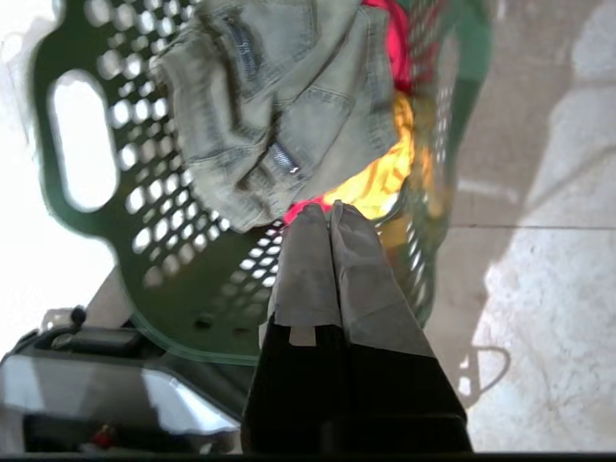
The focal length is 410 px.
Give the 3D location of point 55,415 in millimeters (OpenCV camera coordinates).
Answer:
(-332, 242, 528)

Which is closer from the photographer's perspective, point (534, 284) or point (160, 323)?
point (160, 323)

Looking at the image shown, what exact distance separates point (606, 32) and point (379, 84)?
0.896ft

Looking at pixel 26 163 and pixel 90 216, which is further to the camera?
pixel 26 163

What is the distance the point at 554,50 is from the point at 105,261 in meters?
0.75

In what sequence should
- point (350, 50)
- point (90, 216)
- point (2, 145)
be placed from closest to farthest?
point (90, 216), point (350, 50), point (2, 145)

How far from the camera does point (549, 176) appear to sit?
547 millimetres

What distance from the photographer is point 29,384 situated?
0.51 metres

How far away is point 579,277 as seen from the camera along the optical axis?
0.58 meters

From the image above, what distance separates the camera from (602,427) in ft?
2.10

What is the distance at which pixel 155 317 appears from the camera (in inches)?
14.74

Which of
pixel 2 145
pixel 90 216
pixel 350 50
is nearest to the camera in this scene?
pixel 90 216

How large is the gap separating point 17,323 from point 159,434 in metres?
0.54

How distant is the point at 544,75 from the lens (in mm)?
513

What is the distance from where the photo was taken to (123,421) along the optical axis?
51.5 centimetres

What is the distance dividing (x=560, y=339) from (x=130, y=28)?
0.67 metres

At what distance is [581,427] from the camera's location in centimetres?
64.9

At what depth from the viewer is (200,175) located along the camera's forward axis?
440mm

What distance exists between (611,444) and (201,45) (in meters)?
0.80

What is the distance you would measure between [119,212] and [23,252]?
1.877 ft

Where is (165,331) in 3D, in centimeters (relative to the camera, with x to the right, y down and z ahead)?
(-12.7, 8.9, 36.6)

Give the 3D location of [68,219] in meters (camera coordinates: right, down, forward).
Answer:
(-0.180, -0.009, 0.304)
